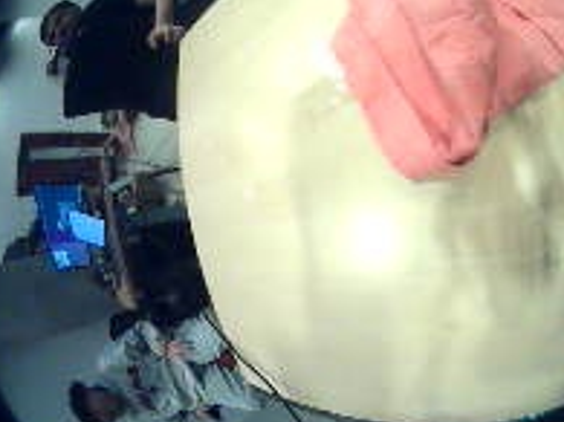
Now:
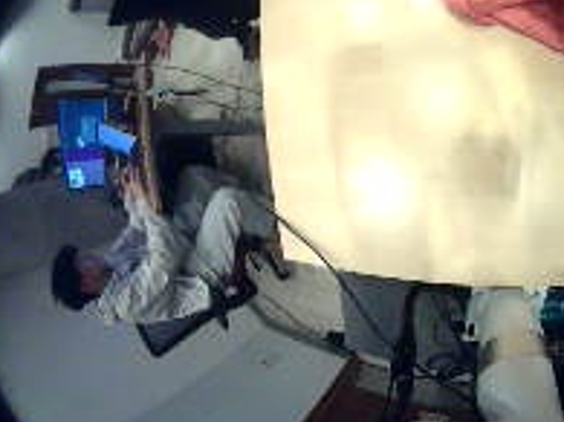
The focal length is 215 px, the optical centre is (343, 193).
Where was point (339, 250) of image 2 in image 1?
[293, 388]
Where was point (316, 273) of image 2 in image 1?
hidden
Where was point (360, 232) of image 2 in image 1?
[307, 379]
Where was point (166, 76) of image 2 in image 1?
[143, 145]
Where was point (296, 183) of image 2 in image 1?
[238, 323]
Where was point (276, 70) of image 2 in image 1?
[197, 200]
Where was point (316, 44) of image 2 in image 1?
[225, 175]
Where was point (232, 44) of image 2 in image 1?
hidden
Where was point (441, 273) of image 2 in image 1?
[397, 417]
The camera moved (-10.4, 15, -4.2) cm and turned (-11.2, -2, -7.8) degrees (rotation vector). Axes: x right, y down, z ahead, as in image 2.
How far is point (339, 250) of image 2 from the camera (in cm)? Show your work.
Match in image 1: (293, 388)
Lens distortion: too large to triangulate
Depth: about 37.7 cm
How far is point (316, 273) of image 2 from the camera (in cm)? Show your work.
Match in image 1: hidden, so can't triangulate
Depth: about 152.3 cm
